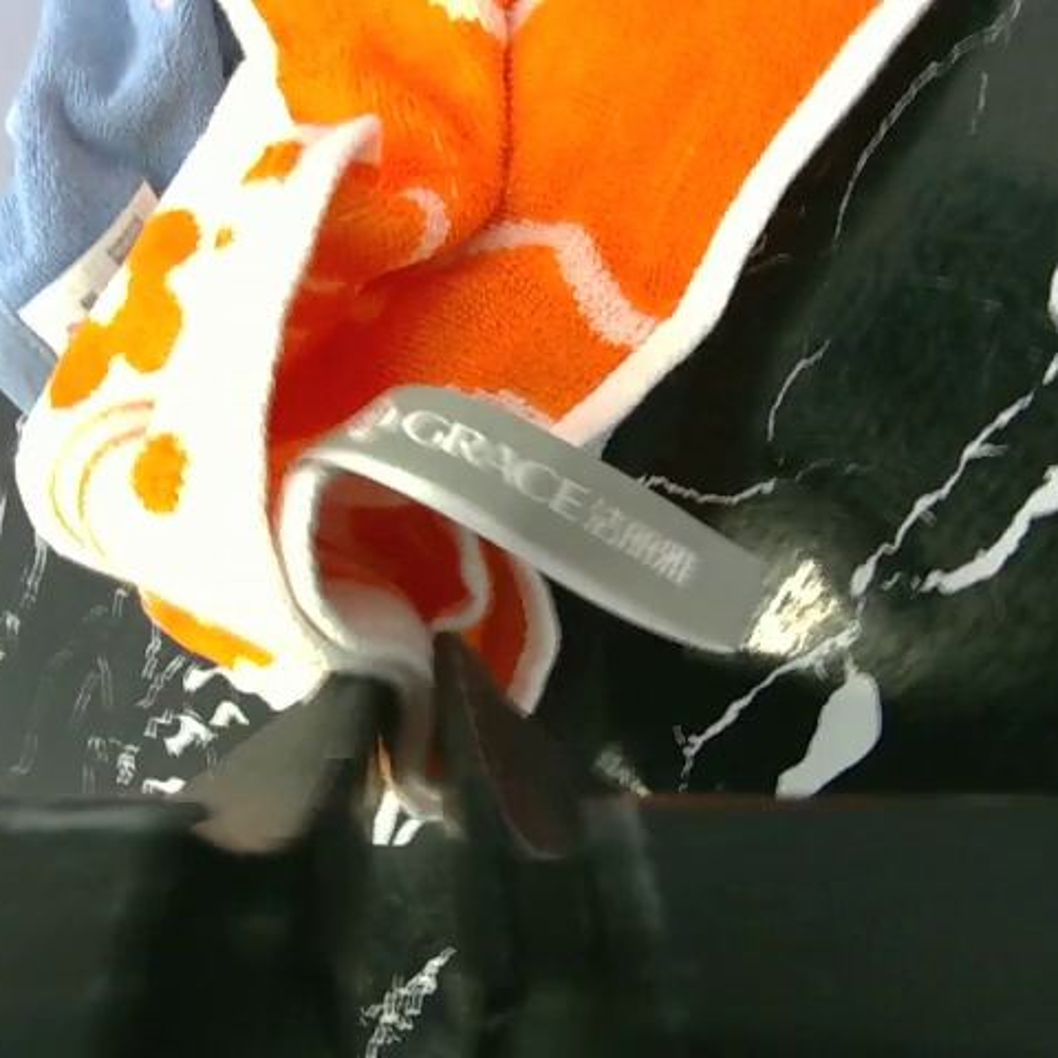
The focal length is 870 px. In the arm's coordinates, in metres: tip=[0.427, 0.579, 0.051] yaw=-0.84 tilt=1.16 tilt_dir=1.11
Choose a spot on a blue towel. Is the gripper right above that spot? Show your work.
Blue towel: pixel (122, 89)
Going straight down, the gripper lands at: (406, 650)
Offset right in the image ≈ -0.081 m
Offset up in the image ≈ 0.140 m
Image right, in the arm's axes = (cos(yaw), sin(yaw)) = (cos(-0.84), sin(-0.84)) = (0.667, -0.745)
Image up, in the arm's axes = (-sin(yaw), cos(yaw)) = (0.745, 0.667)
Move = offset right × image right + offset up × image up = -0.081 × (0.667, -0.745) + 0.140 × (0.745, 0.667) = (0.050, 0.154) m
Target = tip + move = (0.427, 0.579) + (0.050, 0.154) = (0.477, 0.733) m
Length of the move = √(0.050² + 0.154²) = 0.162 m
Lined up (within 0.02 m)? 0.162 ≥ 0.02, so no
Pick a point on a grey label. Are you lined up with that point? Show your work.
Grey label: pixel (624, 549)
Going straight down, the gripper lands at: (406, 650)
Offset right in the image ≈ 0.050 m
Offset up in the image ≈ 0.011 m
Image right, in the arm's axes = (cos(yaw), sin(yaw)) = (cos(-0.84), sin(-0.84)) = (0.667, -0.745)
Image up, in the arm's axes = (-sin(yaw), cos(yaw)) = (0.745, 0.667)
Move = offset right × image right + offset up × image up = 0.050 × (0.667, -0.745) + 0.011 × (0.745, 0.667) = (0.042, -0.030) m
Target = tip + move = (0.427, 0.579) + (0.042, -0.030) = (0.469, 0.549) m
Length of the move = √(0.042² + (-0.030)²) = 0.052 m
Lined up (within 0.02 m)? 0.052 ≥ 0.02, so no
